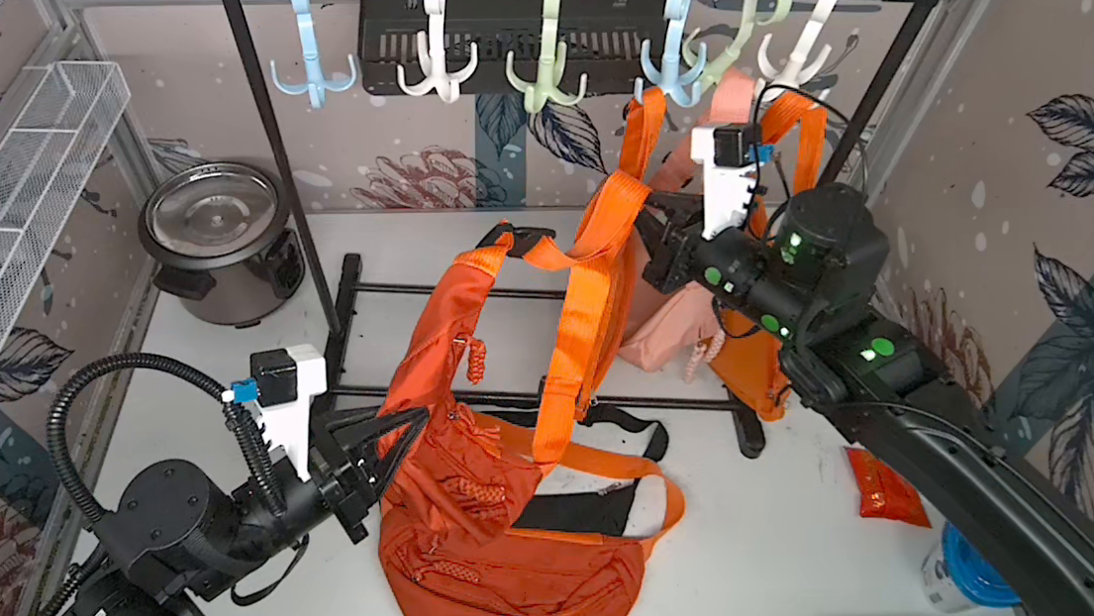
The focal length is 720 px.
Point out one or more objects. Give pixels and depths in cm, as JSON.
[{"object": "steel rice cooker", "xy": [221, 240], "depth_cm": 98.4}]
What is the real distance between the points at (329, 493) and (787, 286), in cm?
36.5
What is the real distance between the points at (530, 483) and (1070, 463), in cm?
61.1
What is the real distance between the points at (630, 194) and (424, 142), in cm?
59.9
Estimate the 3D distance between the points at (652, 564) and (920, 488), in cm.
42.5
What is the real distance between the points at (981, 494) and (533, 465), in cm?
36.9
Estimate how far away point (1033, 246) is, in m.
0.835
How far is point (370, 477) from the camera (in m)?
0.548
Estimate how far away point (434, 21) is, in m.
0.661
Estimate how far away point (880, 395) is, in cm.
49.0
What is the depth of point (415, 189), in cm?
125.0
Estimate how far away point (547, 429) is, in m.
0.739
